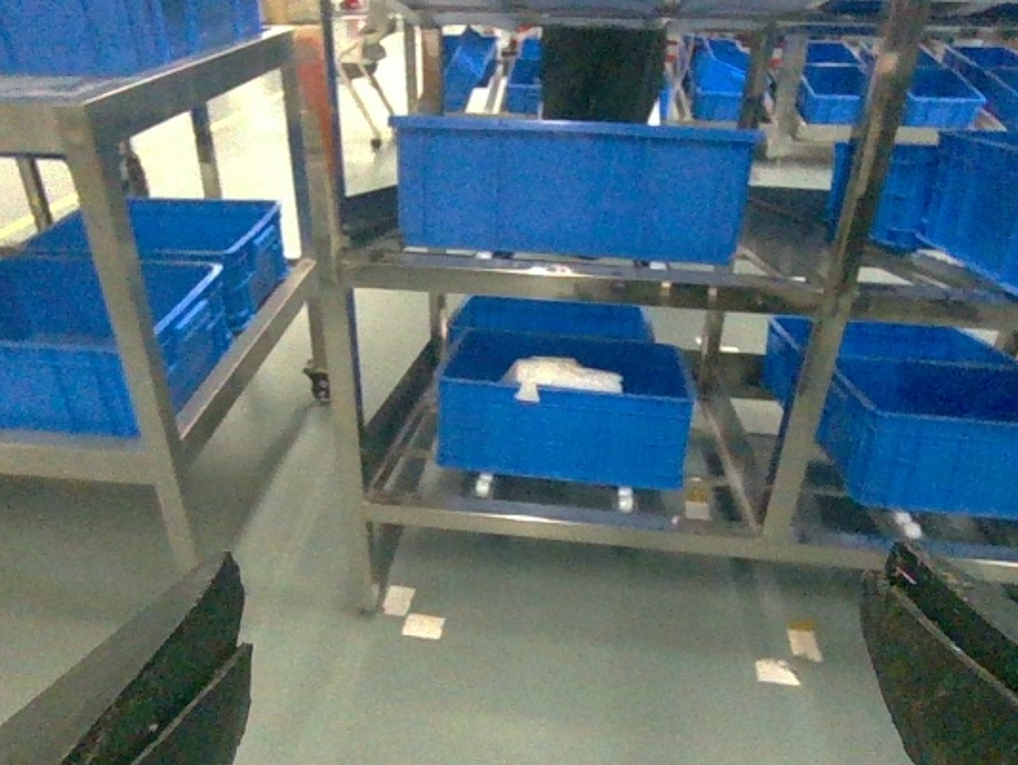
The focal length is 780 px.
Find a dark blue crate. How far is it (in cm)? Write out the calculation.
Position in the image: (578, 435)
Endpoints: (440, 396), (690, 419)
Size in the image = sqrt((690 - 440)^2 + (419 - 396)^2) = 251 px
True size: about 40.4 cm
Distance = focal length * true size / size in the image = 780 * 40.4 / 251 = 125.5 cm
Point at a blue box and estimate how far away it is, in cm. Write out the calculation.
Position in the image: (633, 191)
Endpoints: (400, 179), (746, 198)
Size in the image = sqrt((746 - 400)^2 + (198 - 179)^2) = 347 px
True size: about 45.5 cm
Distance = focal length * true size / size in the image = 780 * 45.5 / 347 = 102.3 cm
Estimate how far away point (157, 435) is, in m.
1.124
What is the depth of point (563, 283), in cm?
100.3
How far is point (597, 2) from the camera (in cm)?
121.7
